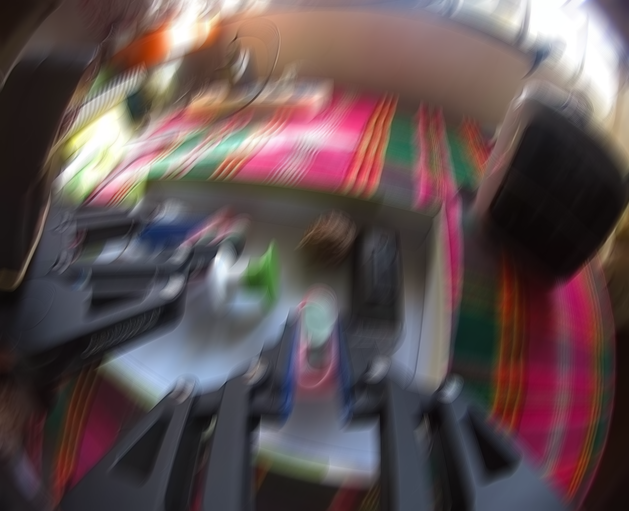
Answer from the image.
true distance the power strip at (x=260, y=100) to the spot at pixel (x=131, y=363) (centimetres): 35.2
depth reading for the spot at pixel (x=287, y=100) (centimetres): 27.8
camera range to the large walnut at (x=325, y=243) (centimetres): 13.0
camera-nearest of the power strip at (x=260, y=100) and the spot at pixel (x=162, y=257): spot at pixel (x=162, y=257)
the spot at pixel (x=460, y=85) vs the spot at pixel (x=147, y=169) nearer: spot at pixel (x=147, y=169)
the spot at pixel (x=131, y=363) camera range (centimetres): 11.4
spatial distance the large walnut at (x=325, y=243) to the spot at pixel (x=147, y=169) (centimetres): 26.6
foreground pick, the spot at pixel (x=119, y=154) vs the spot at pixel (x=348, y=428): spot at pixel (x=348, y=428)
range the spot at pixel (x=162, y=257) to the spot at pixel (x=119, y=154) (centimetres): 32.5
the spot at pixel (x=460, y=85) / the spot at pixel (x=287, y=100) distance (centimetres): 31.8
